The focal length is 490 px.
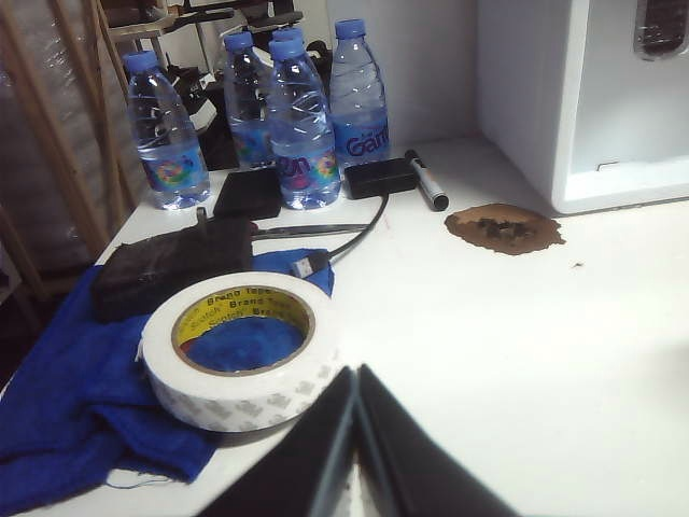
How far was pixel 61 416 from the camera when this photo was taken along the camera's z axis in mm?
294

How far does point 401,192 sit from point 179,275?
0.258 meters

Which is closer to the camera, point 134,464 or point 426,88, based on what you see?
point 134,464

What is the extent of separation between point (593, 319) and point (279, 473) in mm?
321

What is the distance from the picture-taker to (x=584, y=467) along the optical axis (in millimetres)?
249

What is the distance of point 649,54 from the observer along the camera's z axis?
36.3 centimetres

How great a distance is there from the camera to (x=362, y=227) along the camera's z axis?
1.549 ft

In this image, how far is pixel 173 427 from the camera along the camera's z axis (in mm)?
278

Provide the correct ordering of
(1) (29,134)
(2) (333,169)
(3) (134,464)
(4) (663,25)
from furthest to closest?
(1) (29,134) → (2) (333,169) → (4) (663,25) → (3) (134,464)

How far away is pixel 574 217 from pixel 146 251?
14.35 inches

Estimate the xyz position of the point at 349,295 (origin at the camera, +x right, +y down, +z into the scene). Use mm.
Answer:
(-3, 28, 388)

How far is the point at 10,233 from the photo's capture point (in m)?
1.646

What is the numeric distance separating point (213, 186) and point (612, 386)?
0.477m

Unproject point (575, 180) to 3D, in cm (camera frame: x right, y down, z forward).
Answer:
(20.4, -7.3, 45.2)

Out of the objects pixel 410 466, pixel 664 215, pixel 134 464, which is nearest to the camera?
pixel 410 466

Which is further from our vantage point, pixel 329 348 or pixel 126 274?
pixel 126 274

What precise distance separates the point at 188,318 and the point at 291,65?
0.262m

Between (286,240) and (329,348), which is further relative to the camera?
(286,240)

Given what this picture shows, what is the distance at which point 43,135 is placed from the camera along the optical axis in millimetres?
1500

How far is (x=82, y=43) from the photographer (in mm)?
1559

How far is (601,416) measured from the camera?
272 mm

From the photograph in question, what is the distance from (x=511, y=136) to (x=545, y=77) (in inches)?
4.35

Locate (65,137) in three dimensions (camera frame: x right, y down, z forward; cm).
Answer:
(-90.6, -38.5, 154.2)
